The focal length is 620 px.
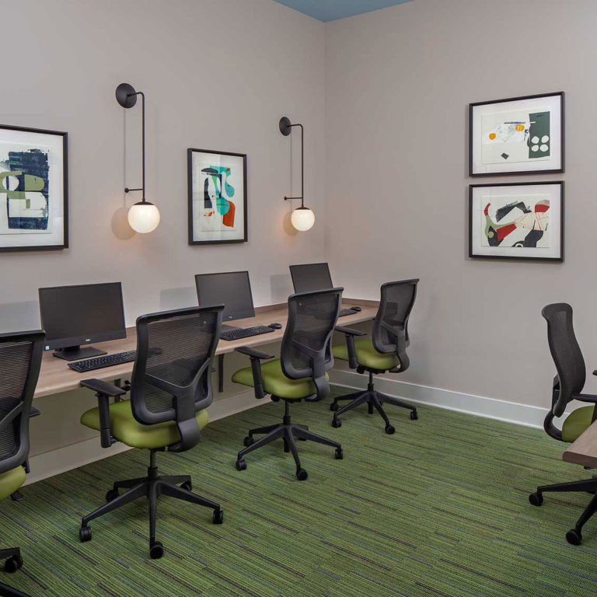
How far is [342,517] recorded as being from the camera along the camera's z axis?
230 centimetres

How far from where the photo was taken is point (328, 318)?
9.11ft

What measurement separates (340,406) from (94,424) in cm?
179

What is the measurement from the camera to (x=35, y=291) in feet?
8.50

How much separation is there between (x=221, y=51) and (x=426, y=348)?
2055mm

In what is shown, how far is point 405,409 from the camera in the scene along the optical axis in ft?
11.8

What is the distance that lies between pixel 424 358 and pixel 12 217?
239cm

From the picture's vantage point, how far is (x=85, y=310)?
2549mm

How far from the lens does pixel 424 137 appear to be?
11.9 ft

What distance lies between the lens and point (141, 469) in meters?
2.73

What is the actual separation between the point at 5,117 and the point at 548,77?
258cm

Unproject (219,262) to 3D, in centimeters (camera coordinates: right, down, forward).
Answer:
(-44, -20, 340)

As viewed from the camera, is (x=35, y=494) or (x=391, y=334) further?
(x=391, y=334)

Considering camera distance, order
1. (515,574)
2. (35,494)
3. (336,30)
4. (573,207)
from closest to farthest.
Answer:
(515,574)
(35,494)
(573,207)
(336,30)

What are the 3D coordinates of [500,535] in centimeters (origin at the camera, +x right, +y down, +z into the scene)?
(71, 84, 217)

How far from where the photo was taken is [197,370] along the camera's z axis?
7.18 ft

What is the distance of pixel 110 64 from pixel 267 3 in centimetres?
121

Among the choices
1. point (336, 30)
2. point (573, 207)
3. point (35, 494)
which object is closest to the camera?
point (35, 494)

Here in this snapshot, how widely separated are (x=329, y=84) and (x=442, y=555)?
300 cm

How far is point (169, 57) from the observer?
304 centimetres

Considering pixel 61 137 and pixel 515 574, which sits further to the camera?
pixel 61 137

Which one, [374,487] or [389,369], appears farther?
[389,369]

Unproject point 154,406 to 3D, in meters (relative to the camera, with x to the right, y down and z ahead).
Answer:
(-0.49, 0.37, 2.09)
